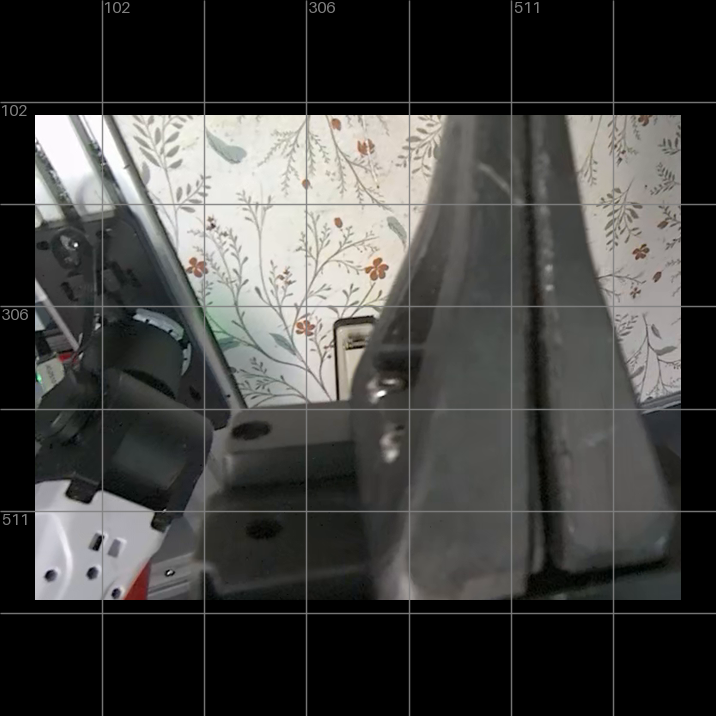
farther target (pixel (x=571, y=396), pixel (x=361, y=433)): Pixel (x=361, y=433).
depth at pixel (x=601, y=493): 8cm.
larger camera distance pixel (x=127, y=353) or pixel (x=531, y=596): Pixel (x=127, y=353).
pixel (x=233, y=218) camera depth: 45cm.
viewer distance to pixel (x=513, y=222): 8cm.
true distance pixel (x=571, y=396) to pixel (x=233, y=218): 40cm.
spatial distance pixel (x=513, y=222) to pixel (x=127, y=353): 41cm.
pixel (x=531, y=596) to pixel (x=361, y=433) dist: 5cm.
